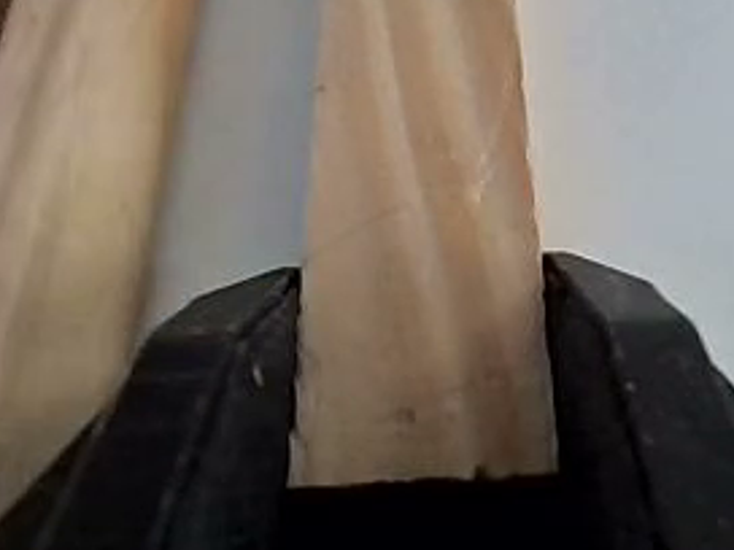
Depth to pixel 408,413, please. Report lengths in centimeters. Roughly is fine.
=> About 9cm.
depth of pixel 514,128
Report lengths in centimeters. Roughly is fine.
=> About 10cm.
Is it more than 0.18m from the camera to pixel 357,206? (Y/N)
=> N.
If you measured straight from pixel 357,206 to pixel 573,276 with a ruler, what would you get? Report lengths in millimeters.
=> About 28mm.
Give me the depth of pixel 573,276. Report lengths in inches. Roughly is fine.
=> About 3in.
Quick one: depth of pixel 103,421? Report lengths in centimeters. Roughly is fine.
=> About 7cm.
